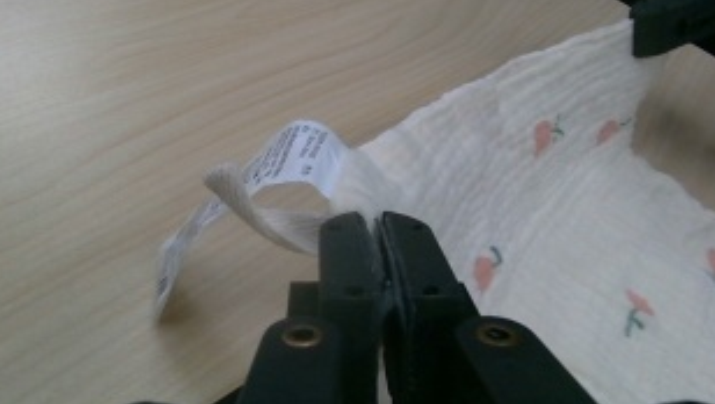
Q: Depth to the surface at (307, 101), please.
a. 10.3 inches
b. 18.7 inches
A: a
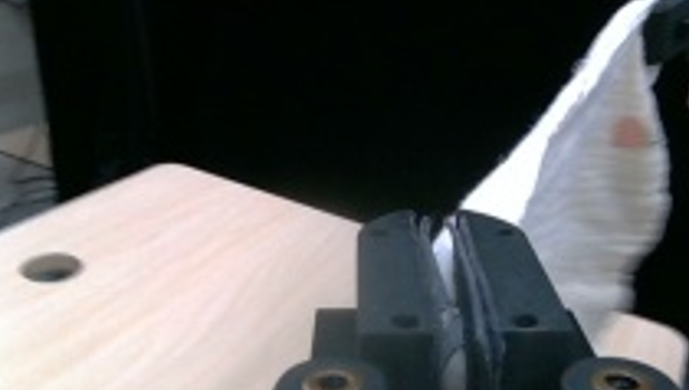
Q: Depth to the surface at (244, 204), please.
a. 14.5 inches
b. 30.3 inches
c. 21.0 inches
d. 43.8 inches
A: b
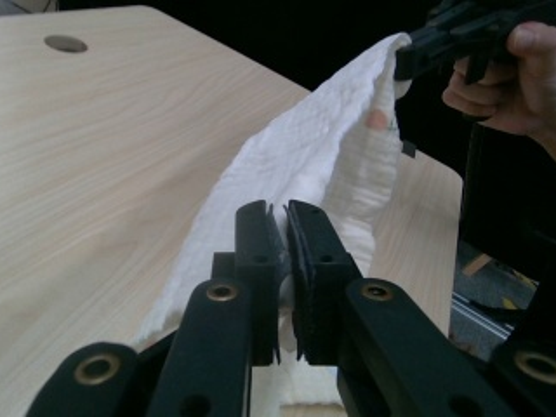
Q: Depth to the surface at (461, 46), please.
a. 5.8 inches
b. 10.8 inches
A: b
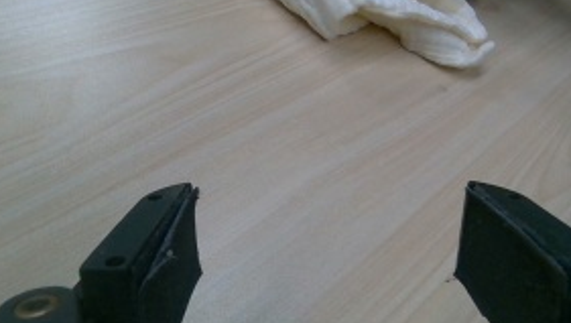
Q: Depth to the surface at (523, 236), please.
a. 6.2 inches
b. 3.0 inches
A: b
